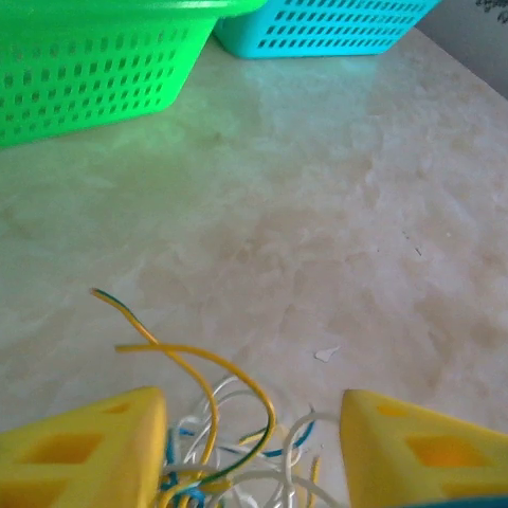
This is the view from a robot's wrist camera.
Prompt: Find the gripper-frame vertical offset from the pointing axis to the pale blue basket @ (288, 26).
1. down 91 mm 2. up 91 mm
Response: 2. up 91 mm

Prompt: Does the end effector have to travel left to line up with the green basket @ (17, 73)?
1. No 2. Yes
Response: 2. Yes

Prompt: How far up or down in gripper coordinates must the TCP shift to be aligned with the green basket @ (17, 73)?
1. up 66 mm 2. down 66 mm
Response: 1. up 66 mm

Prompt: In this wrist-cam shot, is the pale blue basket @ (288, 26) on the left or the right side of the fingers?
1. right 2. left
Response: 1. right

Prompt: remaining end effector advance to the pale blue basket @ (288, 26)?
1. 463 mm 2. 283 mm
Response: 2. 283 mm

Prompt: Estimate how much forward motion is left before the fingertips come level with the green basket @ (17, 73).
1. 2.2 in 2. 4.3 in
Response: 2. 4.3 in

